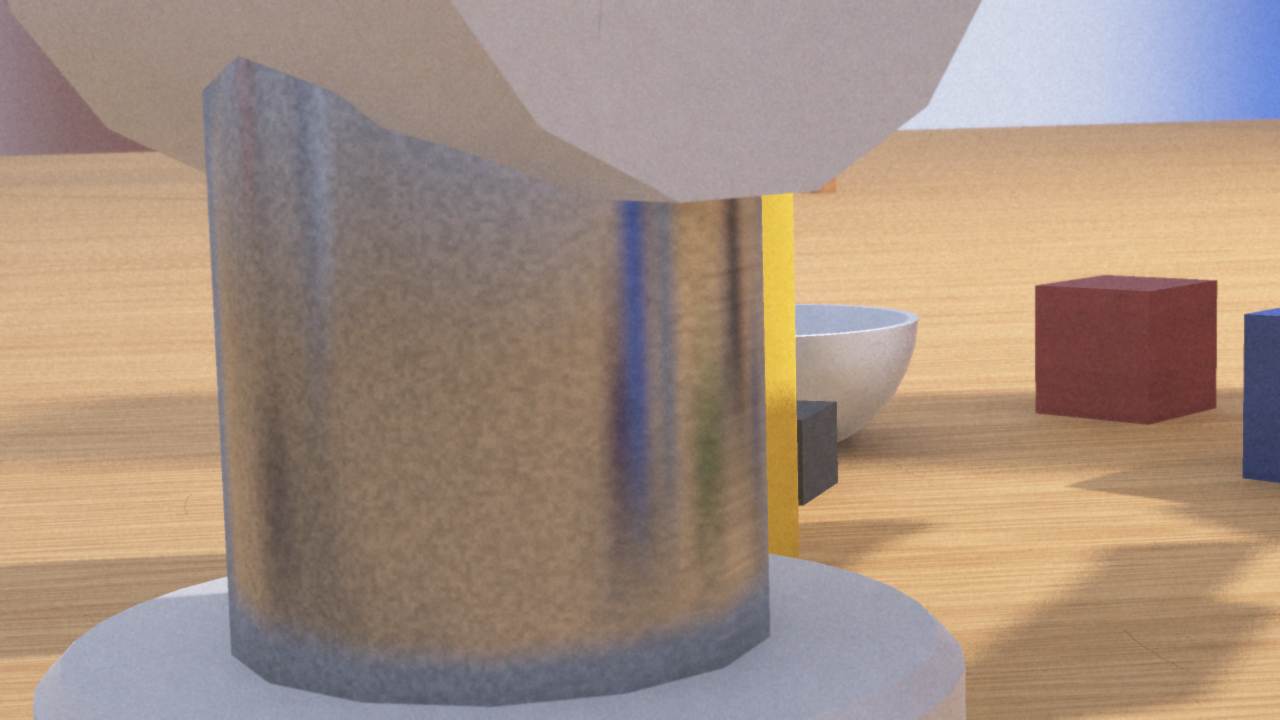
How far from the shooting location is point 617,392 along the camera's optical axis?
283 mm

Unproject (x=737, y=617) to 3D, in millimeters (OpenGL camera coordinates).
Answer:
(14, -36, -303)

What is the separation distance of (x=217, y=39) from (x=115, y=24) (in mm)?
25

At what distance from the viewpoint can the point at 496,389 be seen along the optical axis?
27.9cm

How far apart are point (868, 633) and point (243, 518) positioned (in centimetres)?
9.2

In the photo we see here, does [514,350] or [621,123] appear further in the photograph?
[514,350]

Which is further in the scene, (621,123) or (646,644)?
(646,644)

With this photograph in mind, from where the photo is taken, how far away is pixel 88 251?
1.669m

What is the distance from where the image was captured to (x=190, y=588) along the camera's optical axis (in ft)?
1.171

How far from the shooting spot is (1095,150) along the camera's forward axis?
3.281 meters

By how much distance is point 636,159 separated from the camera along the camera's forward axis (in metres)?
0.260

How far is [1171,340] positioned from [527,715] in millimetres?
482

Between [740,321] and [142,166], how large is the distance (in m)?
3.584

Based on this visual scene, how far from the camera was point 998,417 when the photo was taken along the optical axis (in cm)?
73.6

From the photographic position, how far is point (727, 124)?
26.9 centimetres

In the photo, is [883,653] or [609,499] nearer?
[609,499]

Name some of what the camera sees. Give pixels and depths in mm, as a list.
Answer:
- cube (1126, 348): 714 mm

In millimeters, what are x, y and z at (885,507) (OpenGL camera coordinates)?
(67, -40, -586)
